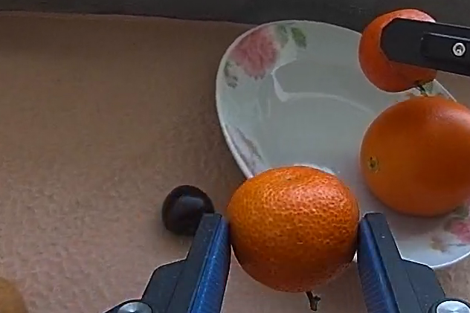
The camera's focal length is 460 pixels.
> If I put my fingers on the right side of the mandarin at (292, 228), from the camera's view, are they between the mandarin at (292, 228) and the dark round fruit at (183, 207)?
no
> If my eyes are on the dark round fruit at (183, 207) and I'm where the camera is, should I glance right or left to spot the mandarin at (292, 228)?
right
